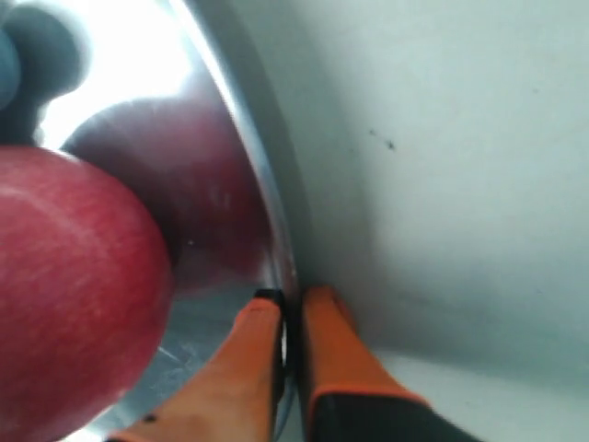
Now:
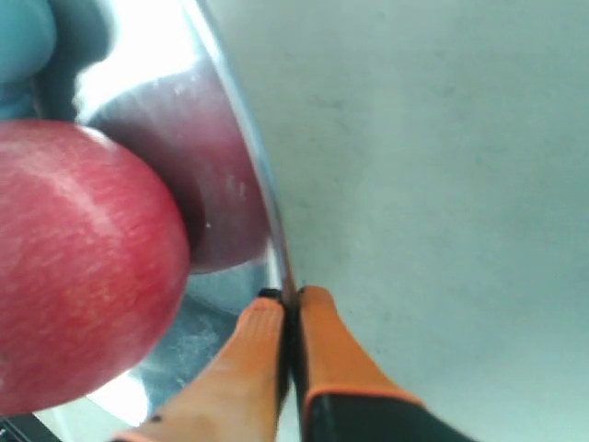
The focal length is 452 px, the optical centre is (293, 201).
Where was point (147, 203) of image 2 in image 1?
moved
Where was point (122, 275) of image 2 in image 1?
moved
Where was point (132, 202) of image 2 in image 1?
moved
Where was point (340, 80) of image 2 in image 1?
out of view
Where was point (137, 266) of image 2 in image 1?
moved
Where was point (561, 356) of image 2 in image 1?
out of view
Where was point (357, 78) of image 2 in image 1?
out of view
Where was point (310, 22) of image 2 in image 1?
out of view
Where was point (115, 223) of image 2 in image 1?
moved
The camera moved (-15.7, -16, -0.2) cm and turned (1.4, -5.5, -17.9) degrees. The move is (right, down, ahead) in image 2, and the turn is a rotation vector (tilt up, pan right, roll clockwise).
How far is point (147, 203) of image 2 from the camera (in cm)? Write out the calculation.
Same point in image 1: it moved, so can't triangulate
Depth ≈ 12.1 cm
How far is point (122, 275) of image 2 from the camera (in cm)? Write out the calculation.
Same point in image 1: it moved, so can't triangulate
Depth ≈ 11.1 cm
